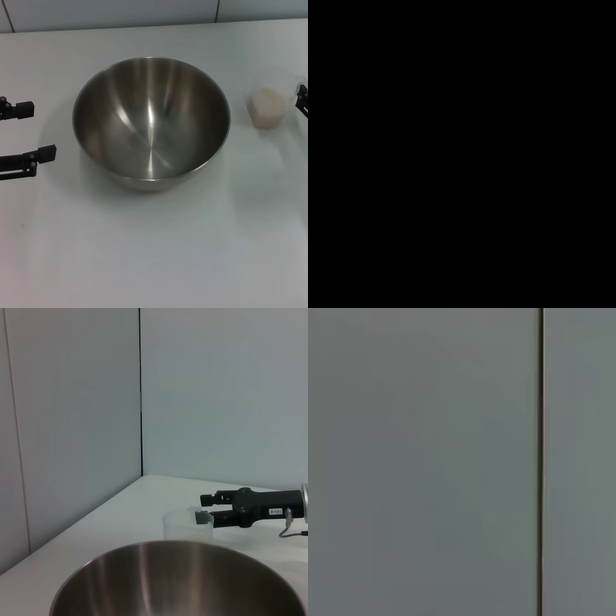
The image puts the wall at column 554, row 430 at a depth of 41 cm.
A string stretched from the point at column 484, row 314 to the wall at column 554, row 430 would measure 6 cm.
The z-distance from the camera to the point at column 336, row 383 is 44 cm.
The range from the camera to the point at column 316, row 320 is 43 cm.
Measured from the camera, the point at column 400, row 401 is 43 cm away.
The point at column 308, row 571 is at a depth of 45 cm.
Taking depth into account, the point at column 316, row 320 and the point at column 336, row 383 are 3 cm apart.
